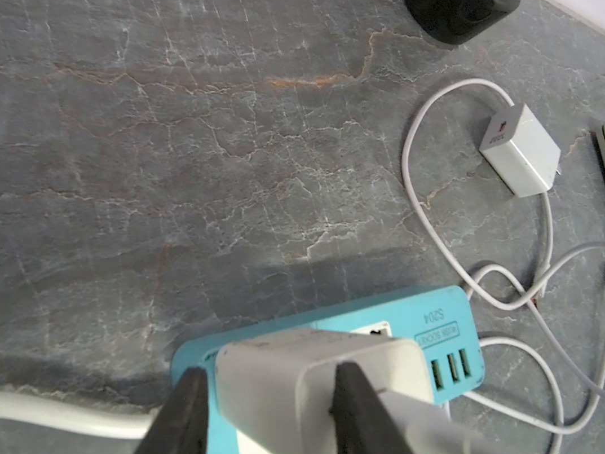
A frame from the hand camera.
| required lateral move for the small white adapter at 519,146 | right |
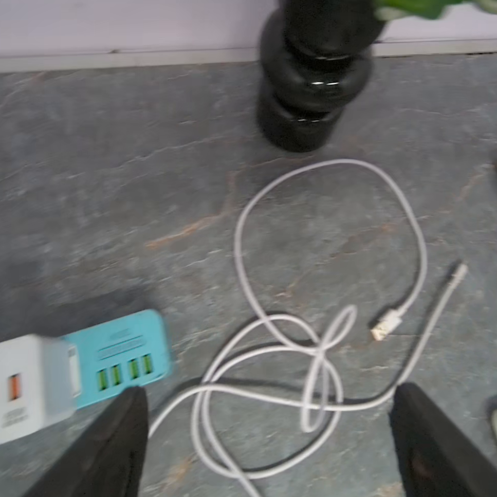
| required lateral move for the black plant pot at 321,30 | right |
